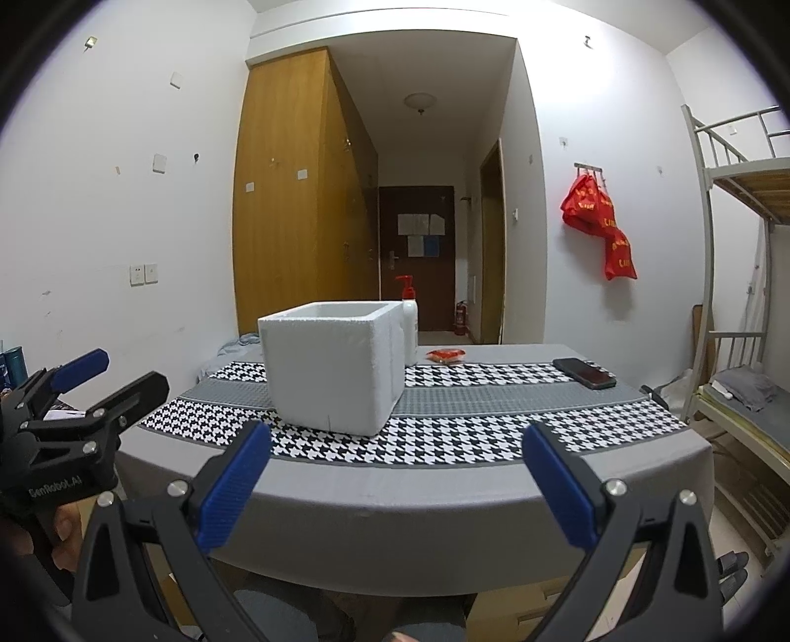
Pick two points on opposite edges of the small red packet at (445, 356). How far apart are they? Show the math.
Physical span ≈ 8.8 cm
Edges: (426, 356), (463, 356)
Apparent span = 463 − 426 = 37 px
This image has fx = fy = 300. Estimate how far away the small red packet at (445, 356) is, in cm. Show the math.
Depth = focal length × physical span / apparent span = 300 × 8.8 / 37 = 71.4 cm
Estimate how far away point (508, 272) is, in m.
2.171
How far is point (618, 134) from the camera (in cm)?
118.6
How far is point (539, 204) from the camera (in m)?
1.463
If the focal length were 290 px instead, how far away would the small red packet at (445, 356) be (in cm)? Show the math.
Depth = focal length × physical span / apparent span = 290 × 8.8 / 37 = 69.0 cm
